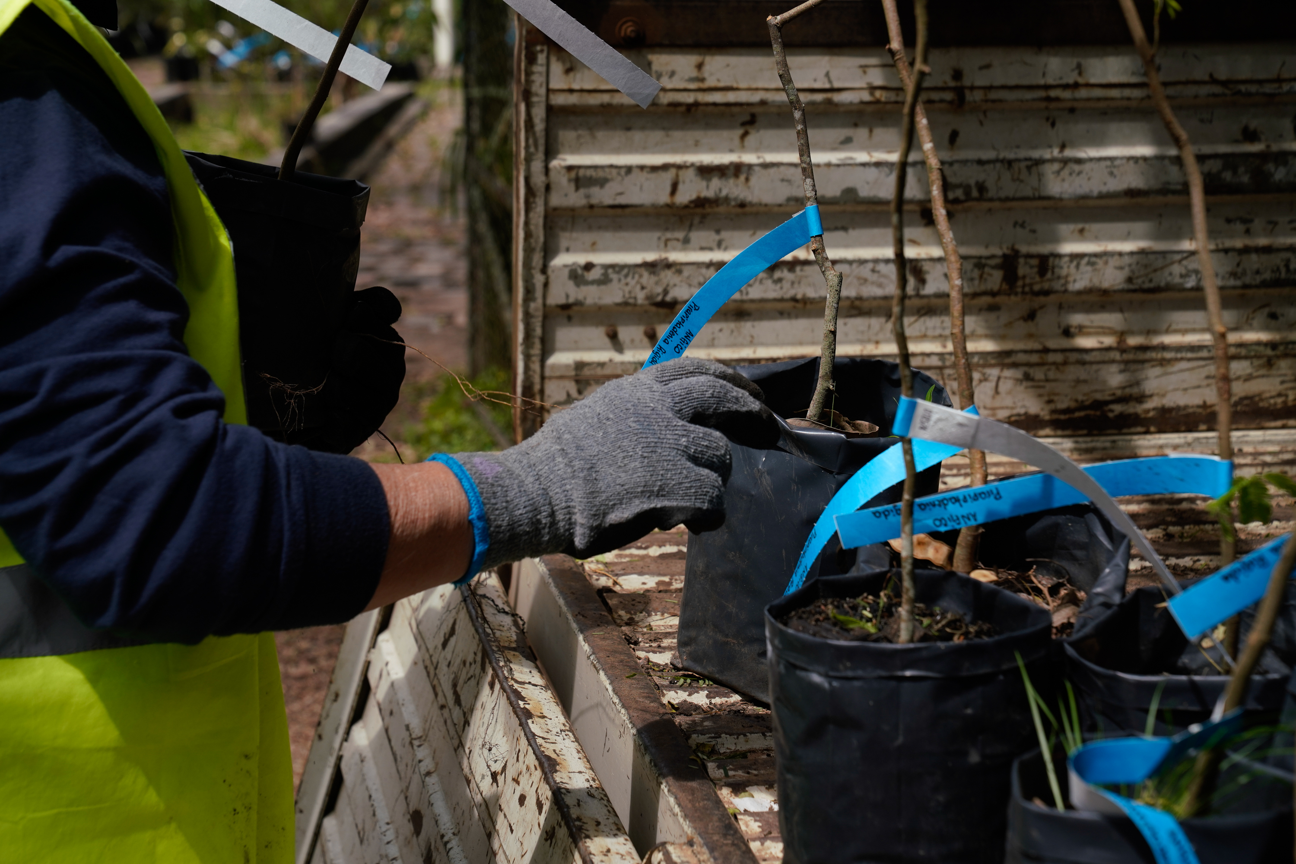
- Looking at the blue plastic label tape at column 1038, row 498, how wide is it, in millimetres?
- 21mm or so.
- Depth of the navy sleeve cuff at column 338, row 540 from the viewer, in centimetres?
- Looks like 80.2cm.
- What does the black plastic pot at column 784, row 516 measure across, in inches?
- It's about 5.4in across.
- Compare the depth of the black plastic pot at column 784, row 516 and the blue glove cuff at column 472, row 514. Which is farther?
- That's the black plastic pot.
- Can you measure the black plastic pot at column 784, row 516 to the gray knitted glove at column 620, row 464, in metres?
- Just about 0.199m.
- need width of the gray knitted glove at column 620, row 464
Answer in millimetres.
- Just about 93mm.
